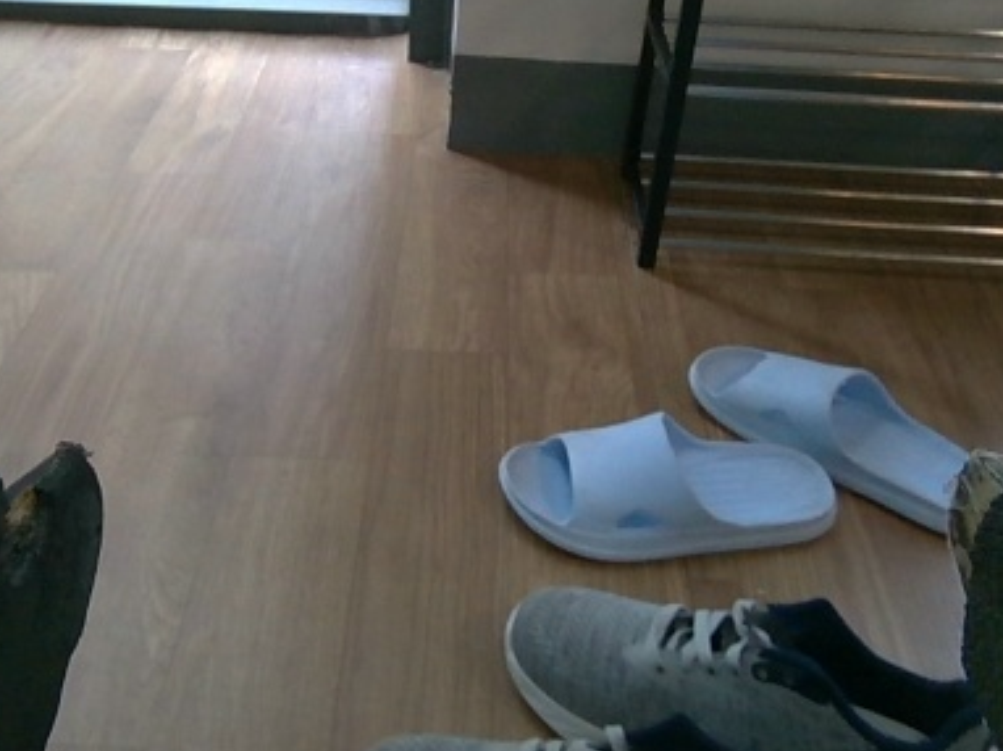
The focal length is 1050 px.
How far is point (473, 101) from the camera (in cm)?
117.3
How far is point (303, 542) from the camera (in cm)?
72.7
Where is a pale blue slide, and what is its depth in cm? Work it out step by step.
Location: (838, 416)
Endpoints: (814, 457), (858, 368)
Apparent size = √((858 - 814)² + (457 - 368)²) = 99 px
Physical size ≈ 7.6 cm
Distance from the camera = focal length · physical size / apparent size = 1050 · 7.6 / 99 = 80.6 cm
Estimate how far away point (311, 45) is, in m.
1.47
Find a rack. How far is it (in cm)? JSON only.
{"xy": [980, 219], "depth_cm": 106.0}
